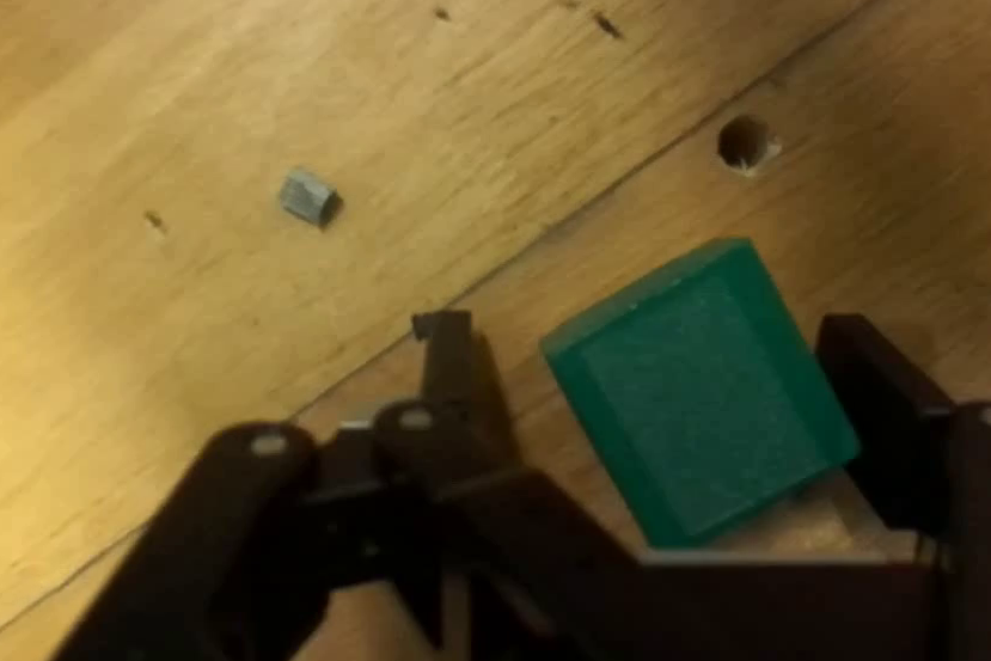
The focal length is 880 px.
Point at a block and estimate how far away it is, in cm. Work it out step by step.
Location: (705, 401)
Edge pixels: (597, 453), (803, 339)
Apparent size = √((803 − 597)² + (453 − 339)²) = 235 px
Real size ≈ 3.6 cm
Distance from the camera = focal length × real size ÷ apparent size = 880 × 3.6 ÷ 235 = 13.5 cm
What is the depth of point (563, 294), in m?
0.167
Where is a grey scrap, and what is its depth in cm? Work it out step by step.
Location: (305, 196)
Edge pixels: (283, 185), (336, 212)
Apparent size = √((336 − 283)² + (212 − 185)²) = 59 px
Real size ≈ 1.1 cm
Distance from the camera = focal length × real size ÷ apparent size = 880 × 1.1 ÷ 59 = 16.4 cm
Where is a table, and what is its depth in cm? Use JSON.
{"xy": [83, 102], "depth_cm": 17.0}
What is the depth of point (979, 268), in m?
0.166
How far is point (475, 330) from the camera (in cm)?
16.8
